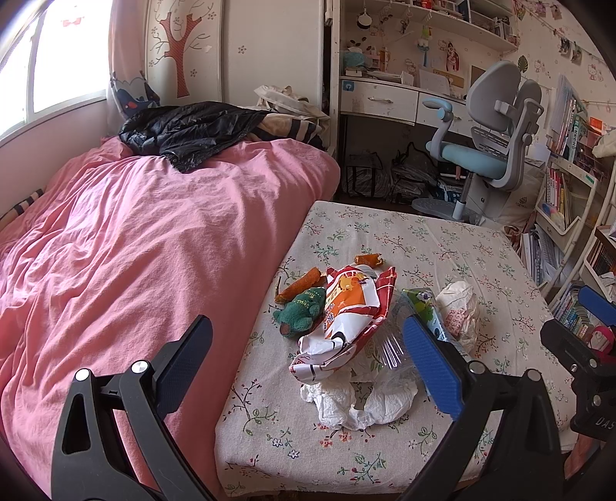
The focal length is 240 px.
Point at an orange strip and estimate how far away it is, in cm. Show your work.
Position in the image: (298, 285)
Edge pixels: (277, 303), (320, 271)
Span in the image = sqrt((320 - 277)^2 + (303 - 271)^2) = 54 px
Real span: about 7.1 cm
Distance = focal length * real span / span in the image = 240 * 7.1 / 54 = 31.6 cm
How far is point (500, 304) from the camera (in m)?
0.287
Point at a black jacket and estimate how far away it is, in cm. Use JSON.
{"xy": [193, 131], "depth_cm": 69.0}
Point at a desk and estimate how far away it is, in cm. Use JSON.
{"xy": [385, 100], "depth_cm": 101.4}
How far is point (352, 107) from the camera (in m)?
1.075
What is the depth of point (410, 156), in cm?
151.1
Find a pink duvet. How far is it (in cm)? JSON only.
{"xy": [135, 251], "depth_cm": 26.4}
